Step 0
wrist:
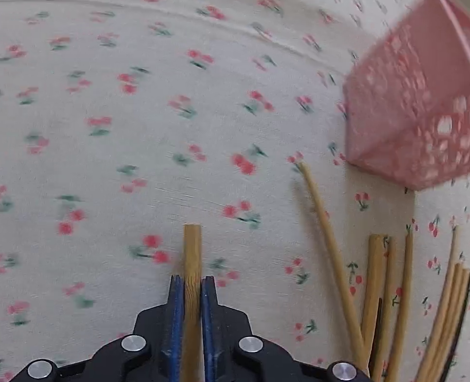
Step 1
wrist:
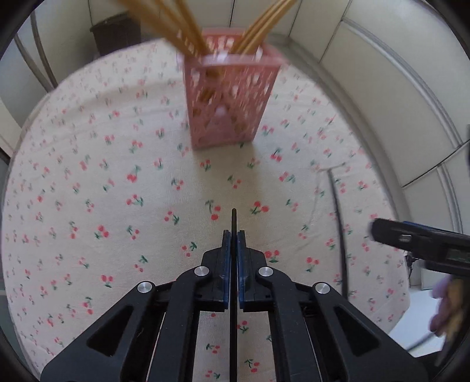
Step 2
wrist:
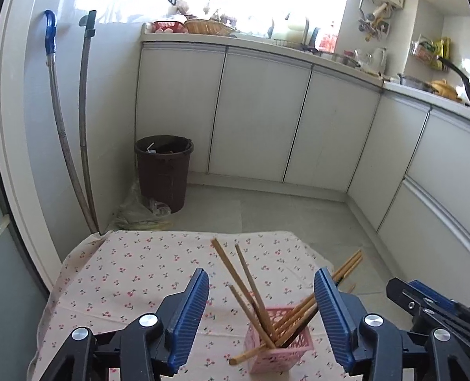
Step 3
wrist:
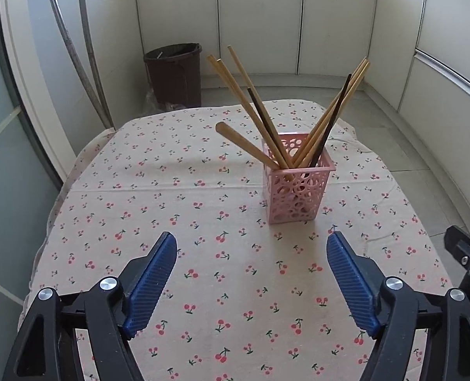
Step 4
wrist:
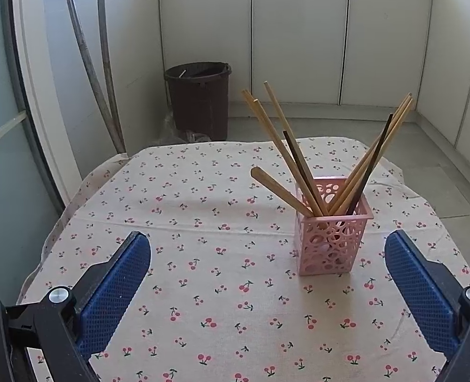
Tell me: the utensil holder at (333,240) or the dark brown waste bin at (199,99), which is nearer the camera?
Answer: The utensil holder
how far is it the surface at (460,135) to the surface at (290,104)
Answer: 76.2 centimeters
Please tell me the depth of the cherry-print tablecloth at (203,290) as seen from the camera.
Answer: 34.1 centimeters
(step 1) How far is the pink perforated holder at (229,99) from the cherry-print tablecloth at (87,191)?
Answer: 16.8 centimeters
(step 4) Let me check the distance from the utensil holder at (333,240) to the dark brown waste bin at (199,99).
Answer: 82.7 centimeters
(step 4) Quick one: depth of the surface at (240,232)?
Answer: 41.8 centimeters
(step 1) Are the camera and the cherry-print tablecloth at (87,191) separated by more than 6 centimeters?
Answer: Yes
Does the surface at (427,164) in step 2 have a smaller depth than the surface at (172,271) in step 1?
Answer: No
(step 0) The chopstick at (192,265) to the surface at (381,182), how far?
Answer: 14.7 centimeters
